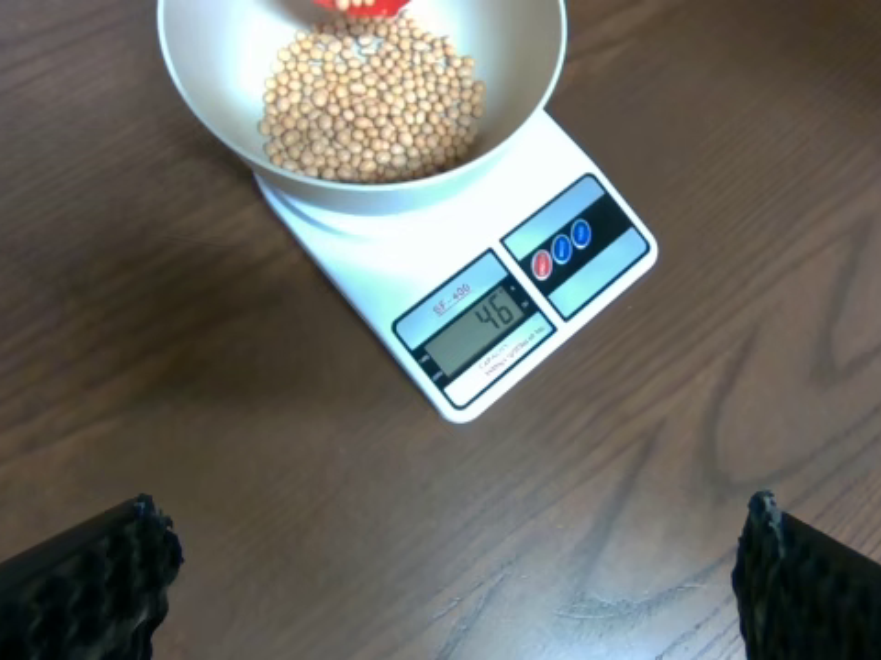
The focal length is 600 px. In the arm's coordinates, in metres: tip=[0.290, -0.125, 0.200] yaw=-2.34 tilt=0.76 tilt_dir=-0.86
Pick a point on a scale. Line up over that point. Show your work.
Scale: pixel (479, 275)
Spot straight below the gripper: (419, 522)
Gap right in the image ~ 0.027 m
Gap up in the image ~ 0.120 m
Image right, in the arm's axes = (cos(yaw), sin(yaw)) = (cos(-2.34), sin(-2.34)) = (-0.696, -0.718)
Image up, in the arm's axes = (-sin(yaw), cos(yaw)) = (0.718, -0.696)
Move = gap right * image right + gap up * image up = 0.027 * (-0.696, -0.718) + 0.120 * (0.718, -0.696) = (0.067, -0.103) m
New position = tip + move = (0.290, -0.125) + (0.067, -0.103) = (0.357, -0.228) m
Length of the move = sqrt(0.067**2 + (-0.103)**2) = 0.123 m
Already lined up (within 0.02 m)? 0.123 >= 0.02, so no
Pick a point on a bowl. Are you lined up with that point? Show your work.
Bowl: pixel (223, 35)
Spot straight below the gripper: (419, 522)
Gap right in the image ~ -0.098 m
Gap up in the image ~ 0.211 m
Image right, in the arm's axes = (cos(yaw), sin(yaw)) = (cos(-2.34), sin(-2.34)) = (-0.696, -0.718)
Image up, in the arm's axes = (-sin(yaw), cos(yaw)) = (0.718, -0.696)
Move = gap right * image right + gap up * image up = -0.098 * (-0.696, -0.718) + 0.211 * (0.718, -0.696) = (0.220, -0.076) m
New position = tip + move = (0.290, -0.125) + (0.220, -0.076) = (0.510, -0.201) m
Length of the move = sqrt(0.220**2 + (-0.076)**2) = 0.233 m
Lined up (within 0.02 m)? 0.233 >= 0.02, so no
